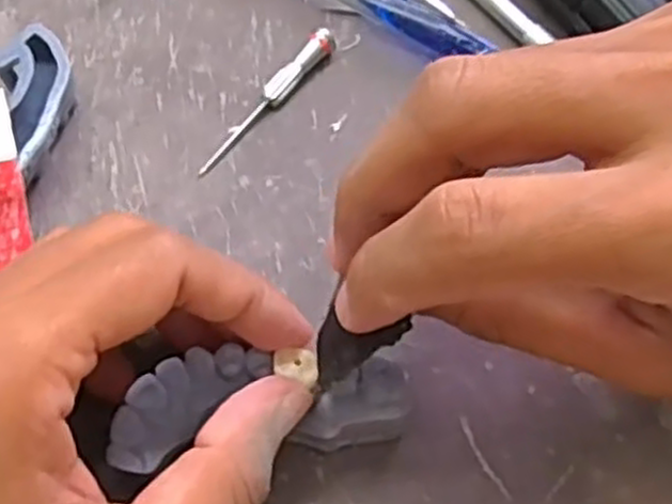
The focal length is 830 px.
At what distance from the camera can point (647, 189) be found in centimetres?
13.0

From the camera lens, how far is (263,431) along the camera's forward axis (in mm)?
181

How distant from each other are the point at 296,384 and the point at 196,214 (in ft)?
0.233

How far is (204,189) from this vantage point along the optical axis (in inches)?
9.53

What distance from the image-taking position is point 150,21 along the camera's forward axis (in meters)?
0.269

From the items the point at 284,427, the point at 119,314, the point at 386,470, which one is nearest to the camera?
the point at 119,314

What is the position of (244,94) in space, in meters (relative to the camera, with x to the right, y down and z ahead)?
(-0.029, -0.050, 0.256)

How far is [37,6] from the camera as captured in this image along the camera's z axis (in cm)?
27.3

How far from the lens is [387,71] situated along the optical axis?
0.260m

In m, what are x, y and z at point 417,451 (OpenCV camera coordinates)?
(0.020, 0.049, 0.211)

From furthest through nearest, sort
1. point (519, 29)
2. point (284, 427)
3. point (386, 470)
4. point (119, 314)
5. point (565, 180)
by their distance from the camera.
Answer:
1. point (519, 29)
2. point (386, 470)
3. point (284, 427)
4. point (119, 314)
5. point (565, 180)

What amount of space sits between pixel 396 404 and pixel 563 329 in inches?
1.77

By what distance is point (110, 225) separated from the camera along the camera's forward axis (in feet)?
0.611

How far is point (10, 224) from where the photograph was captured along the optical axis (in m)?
0.222

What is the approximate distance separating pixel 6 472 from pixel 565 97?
0.380ft

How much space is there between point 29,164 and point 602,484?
0.170 metres

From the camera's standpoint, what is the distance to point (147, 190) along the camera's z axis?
24.3 cm

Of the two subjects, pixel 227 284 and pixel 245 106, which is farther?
pixel 245 106

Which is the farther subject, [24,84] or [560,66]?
[24,84]

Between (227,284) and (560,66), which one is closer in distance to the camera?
(560,66)

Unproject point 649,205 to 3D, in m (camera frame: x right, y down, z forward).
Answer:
(0.048, -0.007, 0.129)

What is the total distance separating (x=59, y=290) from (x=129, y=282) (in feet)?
0.045

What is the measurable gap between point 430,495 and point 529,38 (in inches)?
5.55
